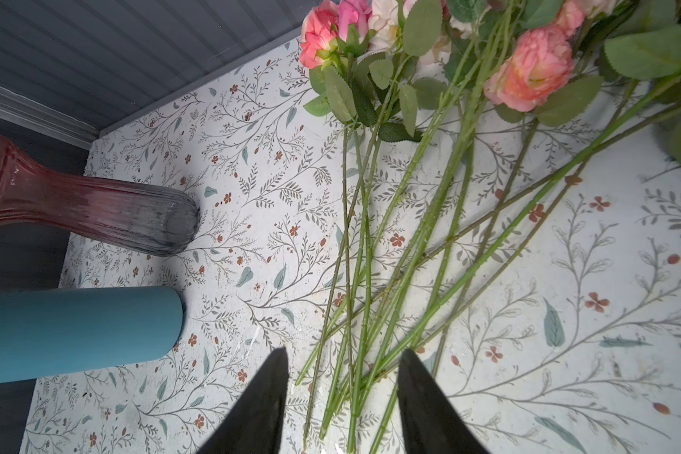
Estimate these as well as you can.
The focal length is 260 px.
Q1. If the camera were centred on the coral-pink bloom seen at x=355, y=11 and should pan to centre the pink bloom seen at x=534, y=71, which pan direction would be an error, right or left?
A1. Left

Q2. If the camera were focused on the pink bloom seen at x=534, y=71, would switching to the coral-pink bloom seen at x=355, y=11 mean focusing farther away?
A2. Yes

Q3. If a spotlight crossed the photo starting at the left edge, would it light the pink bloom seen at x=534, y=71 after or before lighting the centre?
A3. After

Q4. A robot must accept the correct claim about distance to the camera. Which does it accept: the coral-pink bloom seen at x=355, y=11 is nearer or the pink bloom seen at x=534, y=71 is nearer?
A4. The pink bloom is nearer

